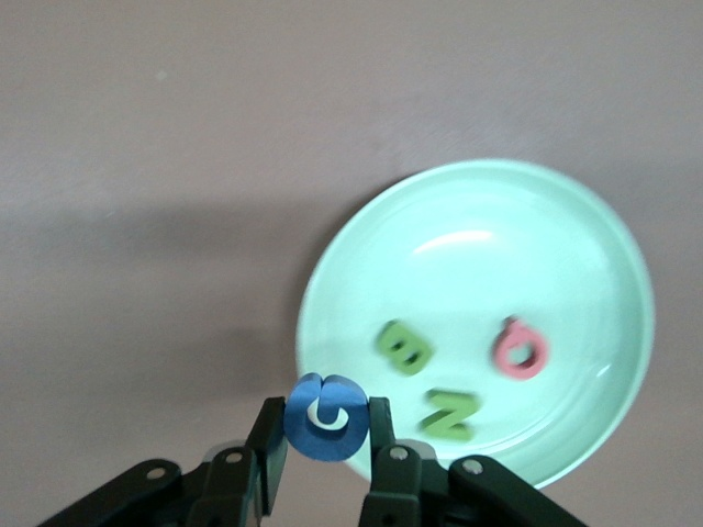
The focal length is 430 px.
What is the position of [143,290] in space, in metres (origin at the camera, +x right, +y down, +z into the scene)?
(-0.121, 0.014, 0.242)

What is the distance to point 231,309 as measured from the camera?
247 mm

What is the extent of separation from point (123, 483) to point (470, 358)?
0.198 meters

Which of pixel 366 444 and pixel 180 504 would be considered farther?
pixel 366 444

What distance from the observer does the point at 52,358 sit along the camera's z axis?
0.245 meters

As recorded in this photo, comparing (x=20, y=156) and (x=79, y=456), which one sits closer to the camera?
(x=20, y=156)

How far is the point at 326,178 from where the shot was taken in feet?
0.783

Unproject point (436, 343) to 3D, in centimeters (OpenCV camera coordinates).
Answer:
(4.9, 4.6, 25.3)

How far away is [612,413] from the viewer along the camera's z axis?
24.7cm

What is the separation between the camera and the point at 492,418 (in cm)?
26.2

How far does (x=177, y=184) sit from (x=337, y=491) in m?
0.210

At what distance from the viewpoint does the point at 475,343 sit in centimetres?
25.5

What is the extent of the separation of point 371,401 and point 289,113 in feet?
0.524

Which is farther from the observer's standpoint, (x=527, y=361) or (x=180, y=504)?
(x=527, y=361)

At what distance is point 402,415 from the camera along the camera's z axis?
258 millimetres

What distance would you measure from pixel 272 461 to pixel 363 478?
0.155m

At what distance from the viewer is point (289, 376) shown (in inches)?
10.03

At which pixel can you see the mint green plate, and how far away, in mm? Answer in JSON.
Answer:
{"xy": [571, 231], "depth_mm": 241}
